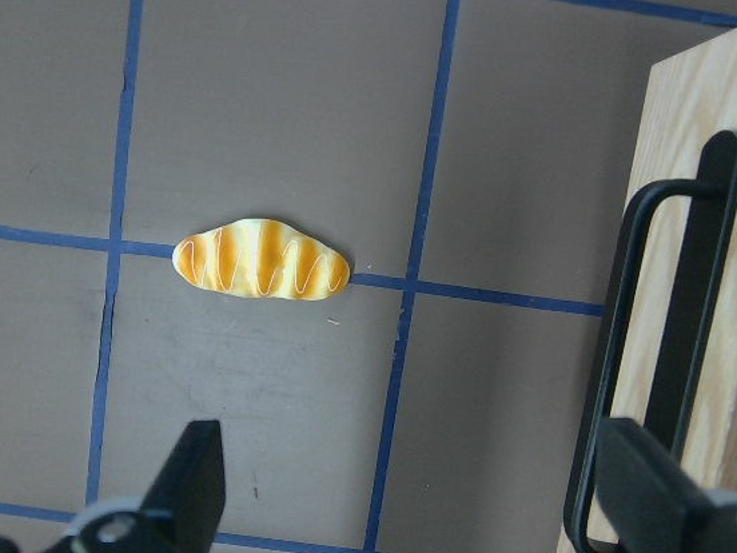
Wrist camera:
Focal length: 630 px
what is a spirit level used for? it's used to check whether a surface is perfectly horizontal or vertical.
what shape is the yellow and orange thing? it's a long, rounded shape that narrows toward both ends.
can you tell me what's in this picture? a toy-like bread roll sits on a grey surface marked with a grid of blue lines, next to a pale wooden piece with a black handle, with dark gripper fingers at the bottom.
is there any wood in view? yes, there's a pale wooden piece along the right side.
Find the depth of the handle @ (674, 349). Use metres. Leave out the unit. 0.272
How much distance separates the camera from point (475, 309)? Use metres. Leave out the unit. 0.515
